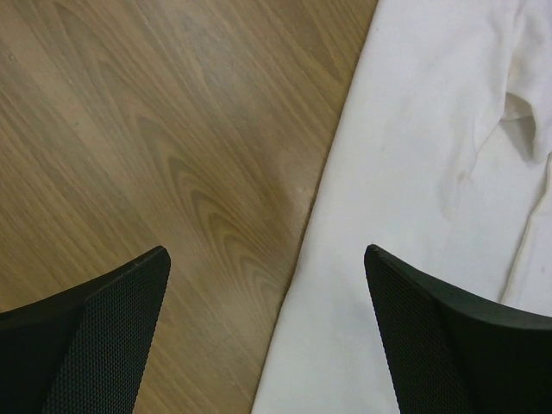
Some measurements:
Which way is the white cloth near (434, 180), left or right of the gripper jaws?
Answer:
Right.
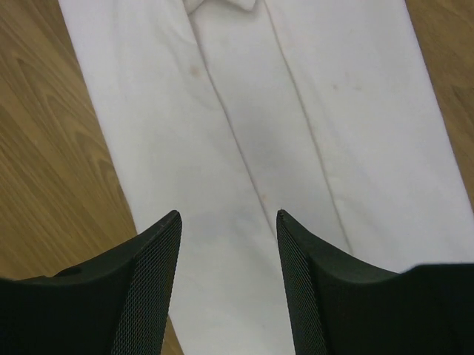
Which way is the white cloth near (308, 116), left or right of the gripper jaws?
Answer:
Right.
